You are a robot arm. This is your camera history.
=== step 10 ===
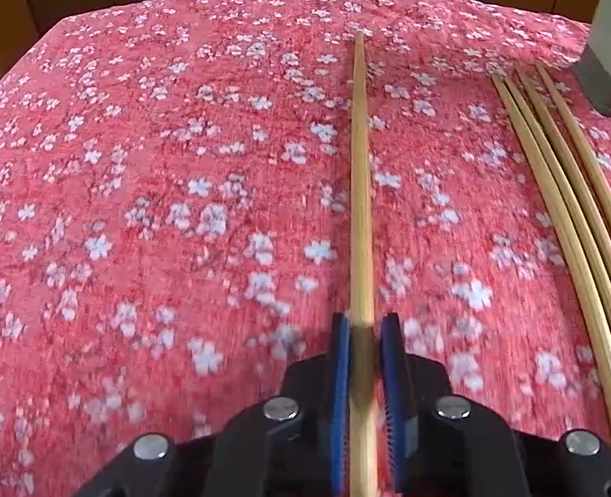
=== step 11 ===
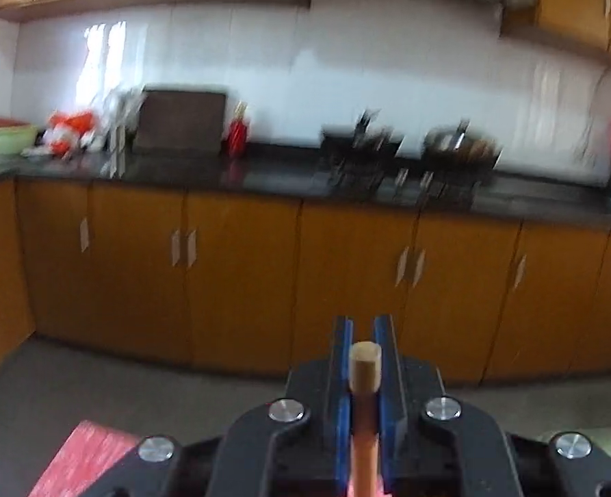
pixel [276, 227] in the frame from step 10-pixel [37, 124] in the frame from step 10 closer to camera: pixel [276, 227] in the frame from step 10
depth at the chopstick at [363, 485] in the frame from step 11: 102 mm
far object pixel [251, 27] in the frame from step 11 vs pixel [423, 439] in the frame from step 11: pixel [251, 27] in the frame from step 11
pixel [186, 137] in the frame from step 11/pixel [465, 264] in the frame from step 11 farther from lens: pixel [186, 137] in the frame from step 11
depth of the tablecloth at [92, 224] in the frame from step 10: 166 mm
